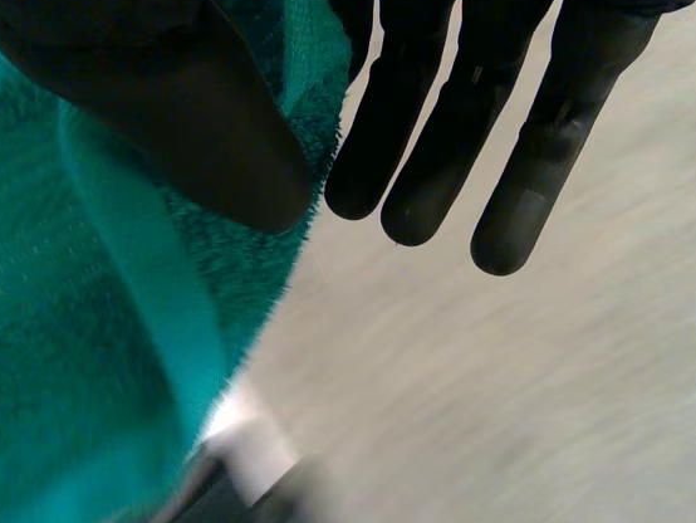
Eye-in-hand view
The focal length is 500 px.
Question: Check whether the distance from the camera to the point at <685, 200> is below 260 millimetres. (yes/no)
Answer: No.

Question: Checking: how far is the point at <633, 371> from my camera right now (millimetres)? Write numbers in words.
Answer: Five hundred eighty-three millimetres.

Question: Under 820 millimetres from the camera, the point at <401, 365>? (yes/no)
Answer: Yes.

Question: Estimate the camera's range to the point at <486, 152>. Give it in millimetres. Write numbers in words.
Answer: Five hundred sixty-three millimetres.

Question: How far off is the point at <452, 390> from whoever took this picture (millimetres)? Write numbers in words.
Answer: Six hundred eighteen millimetres.

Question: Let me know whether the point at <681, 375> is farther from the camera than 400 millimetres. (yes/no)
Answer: Yes.

